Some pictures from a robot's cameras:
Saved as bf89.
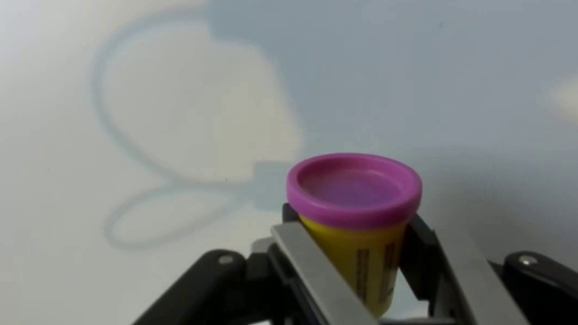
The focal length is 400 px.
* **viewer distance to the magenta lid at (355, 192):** 144 mm
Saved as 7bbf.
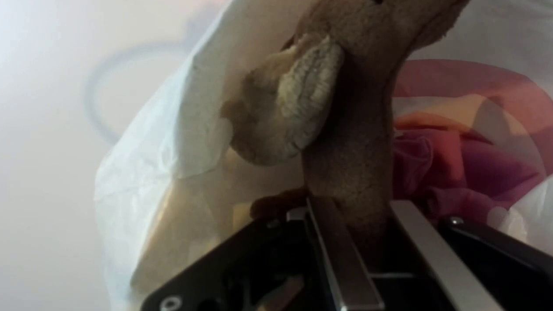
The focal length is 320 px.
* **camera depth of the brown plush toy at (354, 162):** 121 mm
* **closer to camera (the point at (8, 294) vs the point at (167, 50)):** the point at (167, 50)
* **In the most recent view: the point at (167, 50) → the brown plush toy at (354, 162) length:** 177 mm
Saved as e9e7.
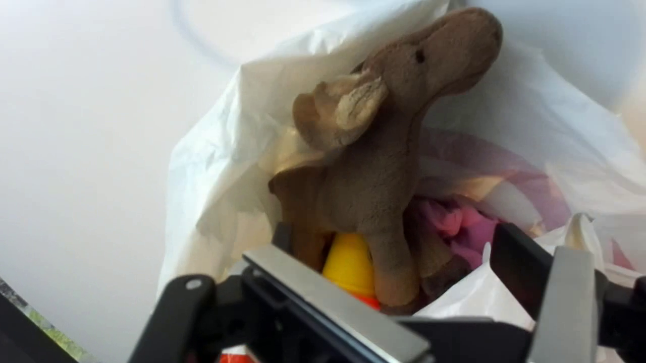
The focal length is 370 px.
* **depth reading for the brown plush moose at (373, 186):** 213 mm
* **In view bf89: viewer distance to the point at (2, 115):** 247 mm
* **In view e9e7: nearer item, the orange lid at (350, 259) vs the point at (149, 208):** the orange lid at (350, 259)
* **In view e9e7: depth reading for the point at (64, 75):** 303 mm
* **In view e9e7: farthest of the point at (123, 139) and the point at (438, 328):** the point at (123, 139)
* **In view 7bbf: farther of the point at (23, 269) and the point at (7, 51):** the point at (23, 269)
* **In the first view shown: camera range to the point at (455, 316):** 104 mm
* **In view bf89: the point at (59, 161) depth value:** 249 mm
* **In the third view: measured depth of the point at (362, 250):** 252 mm
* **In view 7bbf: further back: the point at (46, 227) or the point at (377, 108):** the point at (46, 227)
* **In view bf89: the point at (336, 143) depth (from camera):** 209 mm
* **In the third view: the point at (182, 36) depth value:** 263 mm
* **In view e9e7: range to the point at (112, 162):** 345 mm
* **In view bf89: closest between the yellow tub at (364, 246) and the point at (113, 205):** the yellow tub at (364, 246)
